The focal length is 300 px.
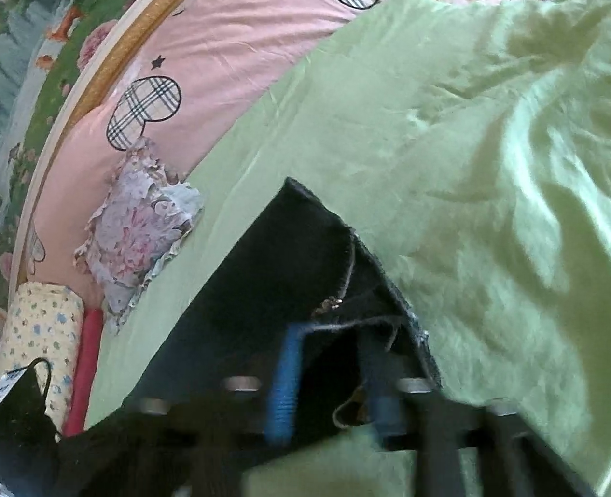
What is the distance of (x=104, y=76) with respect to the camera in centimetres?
62.0

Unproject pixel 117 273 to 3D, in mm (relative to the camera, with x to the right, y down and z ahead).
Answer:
(-458, 59, 614)

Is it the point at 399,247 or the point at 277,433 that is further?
the point at 399,247

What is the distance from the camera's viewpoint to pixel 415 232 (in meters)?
0.15

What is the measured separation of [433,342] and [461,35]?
0.34 m

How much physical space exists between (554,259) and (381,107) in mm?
240

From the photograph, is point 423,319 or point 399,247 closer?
point 423,319

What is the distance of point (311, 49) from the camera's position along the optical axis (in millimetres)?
543

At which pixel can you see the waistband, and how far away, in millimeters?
(325, 281), 150 millimeters

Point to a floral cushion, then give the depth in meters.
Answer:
(141, 228), 0.580 meters

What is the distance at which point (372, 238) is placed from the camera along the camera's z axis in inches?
7.05

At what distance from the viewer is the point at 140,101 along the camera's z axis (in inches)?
22.11

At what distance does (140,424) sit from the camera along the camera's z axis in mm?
63

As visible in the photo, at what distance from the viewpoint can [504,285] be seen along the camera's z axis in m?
0.10

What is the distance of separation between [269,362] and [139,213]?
60.9 centimetres

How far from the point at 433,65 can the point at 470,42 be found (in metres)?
0.06

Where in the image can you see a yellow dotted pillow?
[40,334]

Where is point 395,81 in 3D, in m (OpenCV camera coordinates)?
(0.100, -0.191, 0.289)

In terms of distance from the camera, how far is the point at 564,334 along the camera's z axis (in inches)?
2.94

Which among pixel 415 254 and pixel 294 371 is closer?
pixel 294 371
